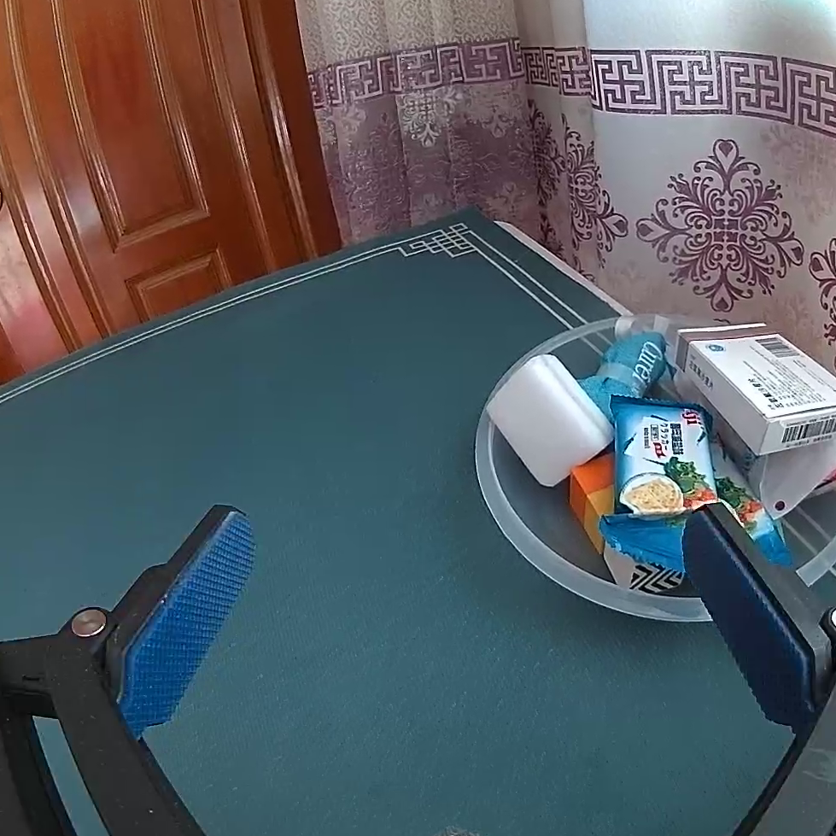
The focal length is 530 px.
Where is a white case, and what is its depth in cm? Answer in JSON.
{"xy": [546, 423], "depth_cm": 26.7}
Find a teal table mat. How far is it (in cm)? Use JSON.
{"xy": [255, 423], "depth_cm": 36.8}
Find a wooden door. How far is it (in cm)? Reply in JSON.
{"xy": [110, 81], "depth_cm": 61.7}
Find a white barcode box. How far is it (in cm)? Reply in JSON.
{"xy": [768, 388], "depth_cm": 21.6}
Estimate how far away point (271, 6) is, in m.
0.69
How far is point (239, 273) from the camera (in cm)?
88.4
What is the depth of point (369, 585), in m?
0.26
